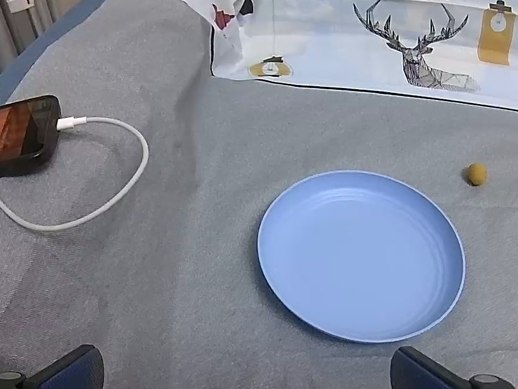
<question>Compared with the right side of the image, does the left side show less or more of the blue plate located at <359, 254>?</question>
<answer>Less</answer>
<question>Would the phone located at <13, 139> get closer to the centre if the camera's view shifted right?</question>
<answer>No</answer>
<question>To push the phone located at <13, 139> aside, should the gripper travel along the right or left part of the frame?</question>
<answer>Left</answer>
